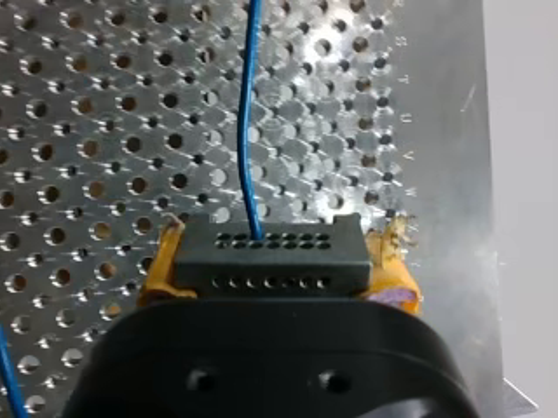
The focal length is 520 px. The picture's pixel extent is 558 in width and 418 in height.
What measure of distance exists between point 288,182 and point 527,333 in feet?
0.582

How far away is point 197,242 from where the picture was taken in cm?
12.2

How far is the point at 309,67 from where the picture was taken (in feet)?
0.883

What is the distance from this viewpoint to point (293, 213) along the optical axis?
0.889ft

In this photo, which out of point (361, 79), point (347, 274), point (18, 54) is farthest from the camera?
point (361, 79)

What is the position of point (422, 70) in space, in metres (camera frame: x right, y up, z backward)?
(0.076, 0.073, -0.281)

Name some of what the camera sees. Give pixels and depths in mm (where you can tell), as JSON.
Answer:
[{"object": "thin blue cable", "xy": [246, 112]}, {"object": "connector", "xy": [269, 256], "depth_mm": 117}]

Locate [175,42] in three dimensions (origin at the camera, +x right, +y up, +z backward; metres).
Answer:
(-0.050, 0.080, -0.255)

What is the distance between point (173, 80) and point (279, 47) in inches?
2.19

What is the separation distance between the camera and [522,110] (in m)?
0.304

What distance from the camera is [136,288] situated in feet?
0.844

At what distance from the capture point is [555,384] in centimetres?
32.6

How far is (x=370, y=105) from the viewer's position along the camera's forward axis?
10.86 inches

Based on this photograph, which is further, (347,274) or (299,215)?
(299,215)

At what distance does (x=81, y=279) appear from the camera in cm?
25.2

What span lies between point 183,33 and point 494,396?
0.260 metres

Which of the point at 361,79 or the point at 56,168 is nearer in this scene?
the point at 56,168

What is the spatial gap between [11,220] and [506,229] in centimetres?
26.5
